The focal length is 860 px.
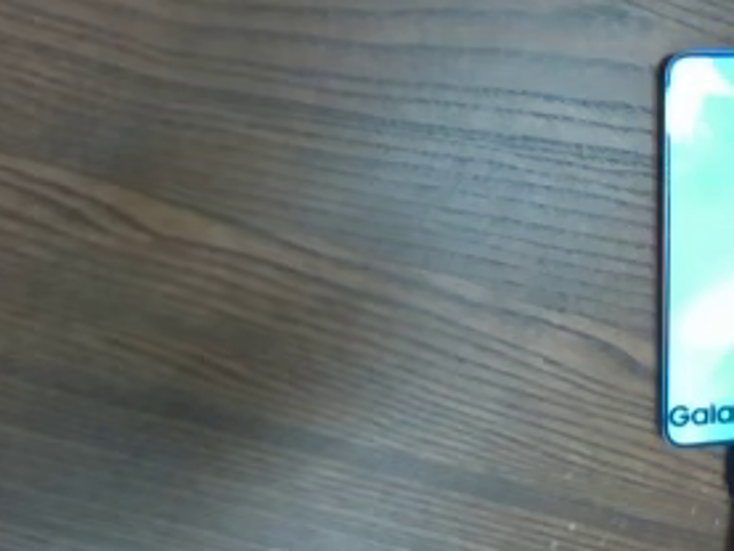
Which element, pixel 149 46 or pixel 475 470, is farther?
pixel 475 470

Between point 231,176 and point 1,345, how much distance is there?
10.5 centimetres

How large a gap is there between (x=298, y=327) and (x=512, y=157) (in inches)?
4.14

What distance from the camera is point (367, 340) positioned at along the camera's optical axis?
0.34 metres

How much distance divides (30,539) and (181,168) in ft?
0.51

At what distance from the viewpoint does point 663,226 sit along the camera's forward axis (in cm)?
33.2

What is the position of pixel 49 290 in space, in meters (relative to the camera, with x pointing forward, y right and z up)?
(0.329, -0.115, -0.006)

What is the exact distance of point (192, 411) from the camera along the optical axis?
33.7 cm

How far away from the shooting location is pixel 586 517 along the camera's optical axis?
350 millimetres

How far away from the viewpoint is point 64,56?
32.0 cm

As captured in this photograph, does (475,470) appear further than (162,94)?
Yes

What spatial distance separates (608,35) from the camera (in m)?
0.33

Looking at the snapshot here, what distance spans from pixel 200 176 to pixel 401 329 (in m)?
0.09

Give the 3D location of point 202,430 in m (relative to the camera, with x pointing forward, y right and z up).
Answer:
(0.338, -0.063, -0.060)

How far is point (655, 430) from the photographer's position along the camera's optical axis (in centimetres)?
34.7

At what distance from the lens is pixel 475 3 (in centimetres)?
32.5

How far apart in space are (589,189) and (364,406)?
123 mm

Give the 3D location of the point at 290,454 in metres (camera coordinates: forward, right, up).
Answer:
(0.340, -0.030, -0.071)

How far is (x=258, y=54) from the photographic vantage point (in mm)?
323

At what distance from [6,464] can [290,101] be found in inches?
6.80
